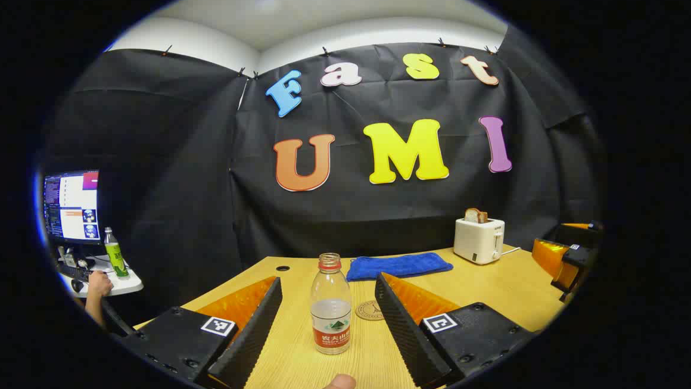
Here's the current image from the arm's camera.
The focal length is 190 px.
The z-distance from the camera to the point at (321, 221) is 77 cm.
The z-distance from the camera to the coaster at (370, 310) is 34 cm.
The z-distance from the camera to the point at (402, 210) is 72 cm.
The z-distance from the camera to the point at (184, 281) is 48 cm.
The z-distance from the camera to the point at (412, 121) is 73 cm.
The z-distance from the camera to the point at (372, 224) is 74 cm.
